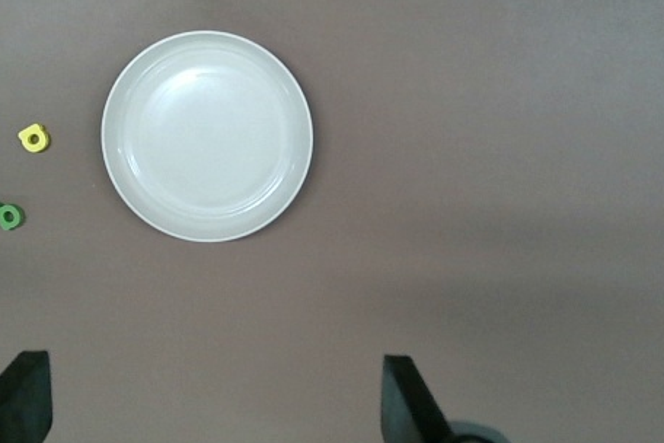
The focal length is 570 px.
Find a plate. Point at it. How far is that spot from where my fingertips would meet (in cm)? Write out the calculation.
Where the fingertips would meet: at (221, 367), depth ≈ 16.4 cm
Plate: at (207, 127), depth ≈ 54.5 cm
Forward = object depth - fingertip depth = 54.5 - 16.4 = 38.1 cm
Right of the fingertips ≈ -3.8 cm
Down from the fingertips ≈ -9.4 cm
Distance = √(forward² + right² + down²) = √(38.1² + (-3.8)² + (-9.4)²) = 39.4 cm
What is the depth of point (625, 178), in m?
0.54
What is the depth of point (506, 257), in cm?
55.3
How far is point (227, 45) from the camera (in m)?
0.52
